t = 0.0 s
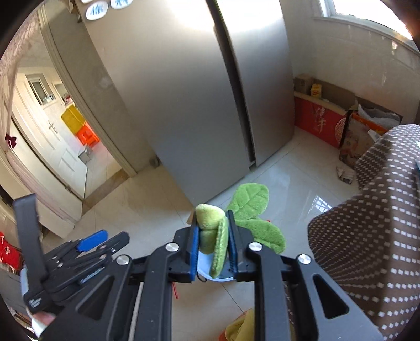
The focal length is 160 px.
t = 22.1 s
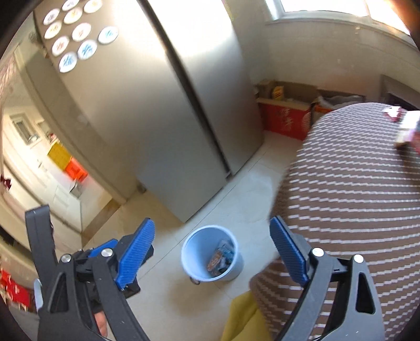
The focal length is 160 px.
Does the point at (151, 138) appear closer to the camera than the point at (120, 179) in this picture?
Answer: Yes
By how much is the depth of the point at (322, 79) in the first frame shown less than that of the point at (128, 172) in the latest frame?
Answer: 50.2 centimeters
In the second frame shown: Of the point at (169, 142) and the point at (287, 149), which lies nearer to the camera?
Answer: The point at (169, 142)
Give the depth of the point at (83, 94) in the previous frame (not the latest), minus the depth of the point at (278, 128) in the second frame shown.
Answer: -47.0 centimeters
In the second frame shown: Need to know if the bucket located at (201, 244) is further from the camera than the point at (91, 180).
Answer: No
